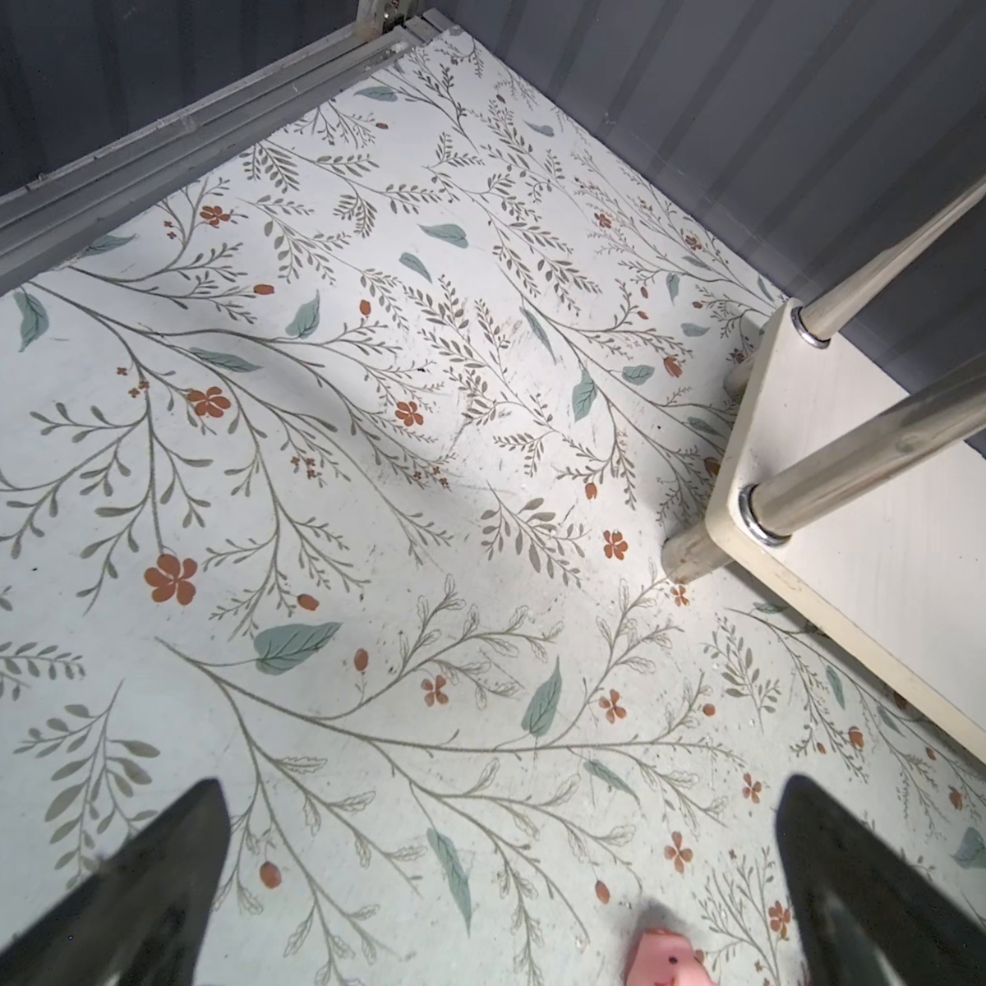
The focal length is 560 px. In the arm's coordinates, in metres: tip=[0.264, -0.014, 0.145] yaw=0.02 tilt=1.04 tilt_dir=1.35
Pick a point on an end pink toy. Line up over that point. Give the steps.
End pink toy: at (668, 953)
Spot straight below the gripper: (354, 827)
Error right in the image ≈ 0.119 m
Error up in the image ≈ -0.038 m
Image right, in the arm's axes = (cos(yaw), sin(yaw)) = (cos(0.02), sin(0.02)) = (1.000, 0.020)
Image up, in the arm's axes = (-sin(yaw), cos(yaw)) = (-0.020, 1.000)
Move = error right * image right + error up * image up = 0.119 * (1.000, 0.020) + (-0.038) * (-0.020, 1.000) = (0.120, -0.036) m
Target = tip + move = (0.264, -0.014) + (0.120, -0.036) = (0.384, -0.050) m
Length of the move = sqrt(0.120^2 + (-0.036)^2) = 0.125 m
Lined up before moving (within 0.02 m)? 0.125 >= 0.02, so no
